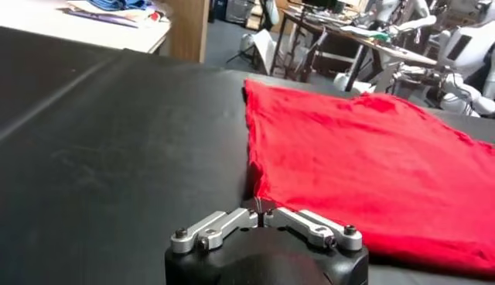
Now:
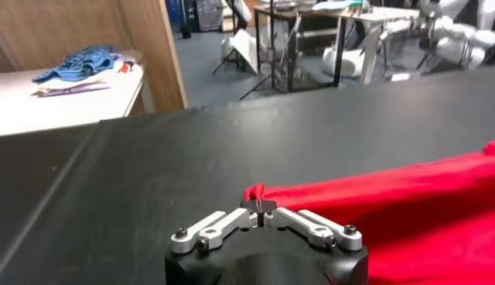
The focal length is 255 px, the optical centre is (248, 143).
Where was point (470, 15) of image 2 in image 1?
[479, 81]
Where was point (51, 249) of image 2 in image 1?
[61, 130]
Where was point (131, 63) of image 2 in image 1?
[162, 15]
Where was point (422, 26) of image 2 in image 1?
[436, 75]
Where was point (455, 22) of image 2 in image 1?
[464, 82]
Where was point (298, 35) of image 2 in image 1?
[317, 52]
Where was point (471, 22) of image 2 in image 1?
[478, 88]
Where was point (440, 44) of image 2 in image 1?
[447, 97]
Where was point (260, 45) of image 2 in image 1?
[278, 51]
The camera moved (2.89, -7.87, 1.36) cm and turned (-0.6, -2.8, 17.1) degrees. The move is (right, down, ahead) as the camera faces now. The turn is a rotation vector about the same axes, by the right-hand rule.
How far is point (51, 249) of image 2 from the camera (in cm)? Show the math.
Same point in image 1: (61, 130)
Lens distortion: small
Corrected for the turn = (61, 130) rotated by (0.6, 2.8, -17.1) degrees = (83, 180)
Shift in y = 180 - 249 = -69 px
Pixels from centre = 180 - 143 = 37 px
Depth = (focal length * move down - pixels from centre * move ahead) / shift = (255 * (-7.87) - 37 * 1.36) / (-69) = (-2006.85 - 50.32) / (-69) = -2057.17 / (-69) = 29.8 cm
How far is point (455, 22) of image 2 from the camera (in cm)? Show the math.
Same point in image 1: (464, 82)
Lens distortion: small
Corrected for the turn = (464, 82) rotated by (0.6, 2.8, -17.1) degrees = (457, 11)
Shift in y = 11 - 22 = -11 px
Pixels from centre = 11 - 143 = -132 px
Depth = (focal length * move down - pixels from centre * move ahead) / shift = (255 * (-7.87) - (-132) * 1.36) / (-11) = (-2006.85 - (-179.52)) / (-11) = -1827.33 / (-11) = 166.1 cm
